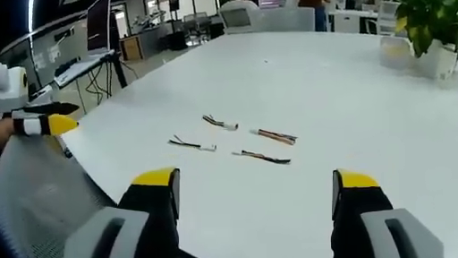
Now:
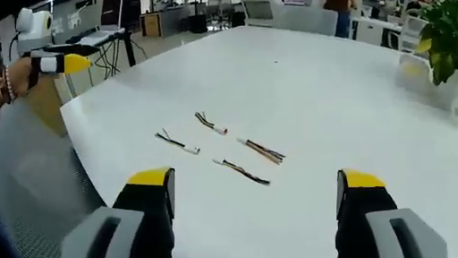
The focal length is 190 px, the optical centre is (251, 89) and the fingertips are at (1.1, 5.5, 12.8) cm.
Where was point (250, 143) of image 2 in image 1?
[262, 131]
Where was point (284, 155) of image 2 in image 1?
[295, 136]
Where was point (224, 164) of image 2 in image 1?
[243, 154]
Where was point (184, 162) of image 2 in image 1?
[202, 160]
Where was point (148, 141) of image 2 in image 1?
[162, 148]
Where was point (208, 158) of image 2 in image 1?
[227, 151]
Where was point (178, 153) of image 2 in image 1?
[194, 153]
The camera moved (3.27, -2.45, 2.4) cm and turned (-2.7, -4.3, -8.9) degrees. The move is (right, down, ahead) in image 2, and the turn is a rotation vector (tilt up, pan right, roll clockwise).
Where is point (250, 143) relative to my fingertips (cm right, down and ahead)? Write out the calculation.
Same point in image 1: (262, 131)
Lens distortion: small
With the camera's turn undone = (262, 131) rotated by (2.7, 4.3, 8.9) degrees = (270, 124)
Parallax in x = 270 - 250 = 20 px
Pixels from centre = 270 - 251 = 19 px
Depth = (focal length * move right - pixels from centre * move ahead) / parallax = (190 * 3.27 - 19 * 2.4) / 20 = (621.3 - 45.6) / 20 = 575.7 / 20 = 28.8 cm
Right of the camera: about -0.2 cm
Down from the camera: about 8.4 cm
From the fingertips = (right, down, depth) - fingertips = (-0.2, 8.4, 28.8) - (1.1, 5.5, 12.8) = (-1.3, 2.9, 16.0) cm
Is that point where the fingertips would close? no
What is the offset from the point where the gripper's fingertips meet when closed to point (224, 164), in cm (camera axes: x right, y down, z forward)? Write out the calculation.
Same point in image 1: (243, 154)
Lens distortion: small
With the camera's turn undone = (243, 154) rotated by (2.7, 4.3, 8.9) degrees = (248, 143)
Parallax in x = 248 - 224 = 24 px
Pixels from centre = 248 - 251 = -3 px
Depth = (focal length * move right - pixels from centre * move ahead) / parallax = (190 * 3.27 - (-3) * 2.4) / 24 = (621.3 - (-7.2)) / 24 = 628.5 / 24 = 26.2 cm
Right of the camera: about -4.0 cm
Down from the camera: about 11.0 cm
From the fingertips = (right, down, depth) - fingertips = (-4.0, 11.0, 26.2) - (1.1, 5.5, 12.8) = (-5.1, 5.5, 13.4) cm
Is that point where the fingertips would close? no
